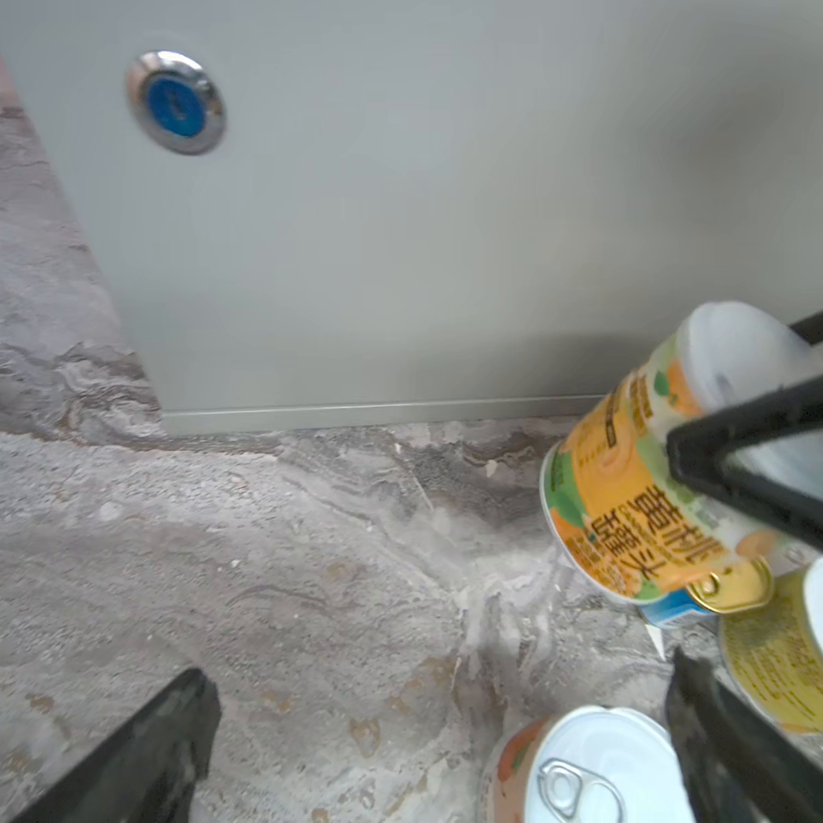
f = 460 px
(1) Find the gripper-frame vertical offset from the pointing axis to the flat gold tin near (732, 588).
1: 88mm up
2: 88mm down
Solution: 2
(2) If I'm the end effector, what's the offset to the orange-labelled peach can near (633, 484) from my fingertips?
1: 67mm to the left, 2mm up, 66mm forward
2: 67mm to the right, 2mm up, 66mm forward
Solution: 2
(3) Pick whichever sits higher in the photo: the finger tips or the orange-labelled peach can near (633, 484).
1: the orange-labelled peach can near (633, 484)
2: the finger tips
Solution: 1
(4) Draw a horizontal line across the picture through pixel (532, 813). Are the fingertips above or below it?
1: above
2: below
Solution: 1
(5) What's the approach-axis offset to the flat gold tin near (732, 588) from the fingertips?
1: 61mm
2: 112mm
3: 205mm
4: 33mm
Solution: 2
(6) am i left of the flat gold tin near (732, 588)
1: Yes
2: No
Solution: 1
